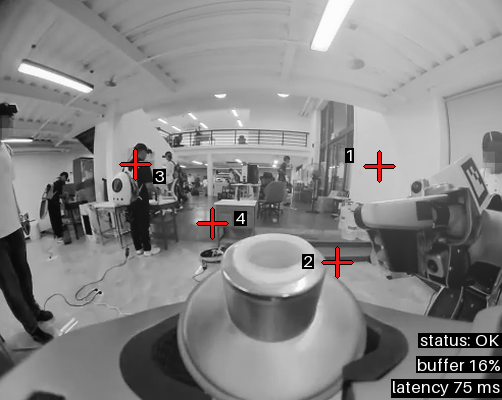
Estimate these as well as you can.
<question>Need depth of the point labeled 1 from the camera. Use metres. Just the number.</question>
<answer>2.54</answer>
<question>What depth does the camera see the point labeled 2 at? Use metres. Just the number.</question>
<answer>1.97</answer>
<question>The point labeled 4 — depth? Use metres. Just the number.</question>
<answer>3.00</answer>
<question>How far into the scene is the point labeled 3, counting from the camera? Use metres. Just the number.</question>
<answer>2.04</answer>
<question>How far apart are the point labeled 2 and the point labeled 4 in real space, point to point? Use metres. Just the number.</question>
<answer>2.34</answer>
